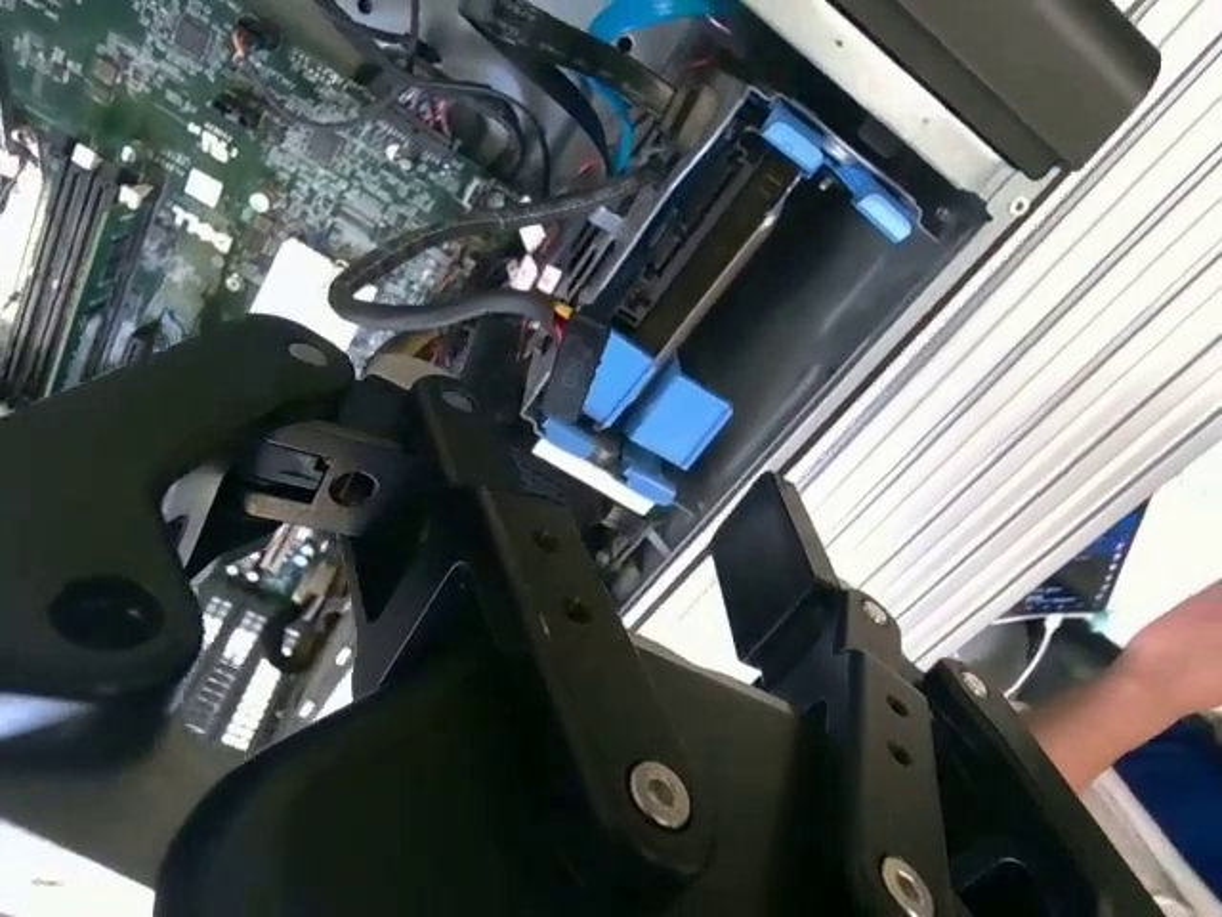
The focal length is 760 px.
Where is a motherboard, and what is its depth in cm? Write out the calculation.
Position in the image: (180, 180)
Edges: (44, 200), (496, 193)
Size in pixels = sqrt((496 - 44)^2 + (200 - 193)^2) = 452 px
Actual size ≈ 19.3 cm
Depth = focal length * actual size / size in pixels = 760 * 19.3 / 452 = 32.5 cm
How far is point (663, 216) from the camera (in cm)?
21.3
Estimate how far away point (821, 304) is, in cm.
25.4
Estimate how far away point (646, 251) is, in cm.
21.7
